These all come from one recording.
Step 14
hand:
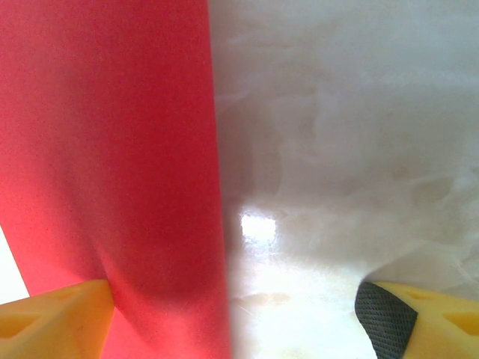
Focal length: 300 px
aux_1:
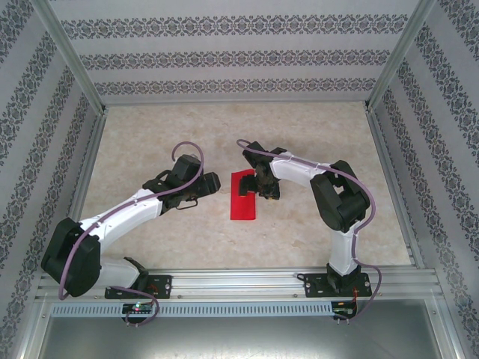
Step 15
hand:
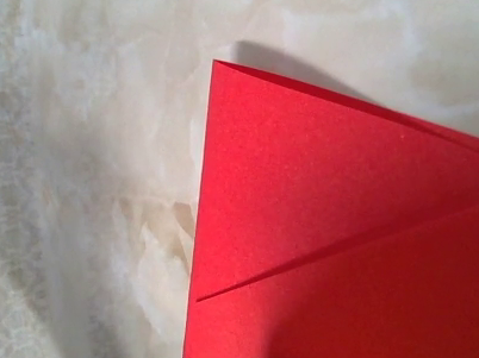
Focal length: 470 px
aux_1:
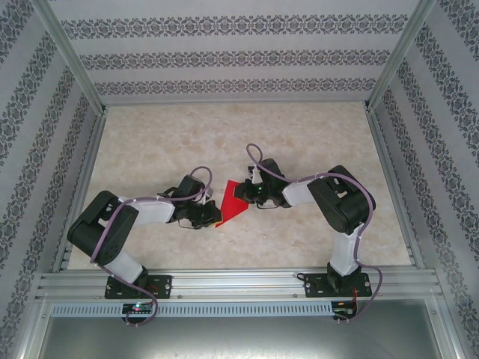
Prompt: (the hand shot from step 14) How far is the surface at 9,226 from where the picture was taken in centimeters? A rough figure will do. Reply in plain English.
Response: Around 10 cm.

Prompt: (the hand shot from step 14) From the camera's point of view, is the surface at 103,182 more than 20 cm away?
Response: no

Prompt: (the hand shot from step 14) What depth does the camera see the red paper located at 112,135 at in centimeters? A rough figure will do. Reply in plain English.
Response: Maybe 7 cm.

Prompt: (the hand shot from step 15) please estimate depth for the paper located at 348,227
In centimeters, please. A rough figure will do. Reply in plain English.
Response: Approximately 7 cm.

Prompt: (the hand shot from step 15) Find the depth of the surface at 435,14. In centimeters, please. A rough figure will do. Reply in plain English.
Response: I'd estimate 6 cm.

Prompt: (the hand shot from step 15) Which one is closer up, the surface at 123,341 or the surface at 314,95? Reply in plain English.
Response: That's the surface at 314,95.

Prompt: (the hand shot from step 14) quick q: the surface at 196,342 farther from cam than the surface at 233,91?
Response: yes

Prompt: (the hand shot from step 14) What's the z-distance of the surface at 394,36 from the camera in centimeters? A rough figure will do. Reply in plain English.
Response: I'd estimate 6 cm.

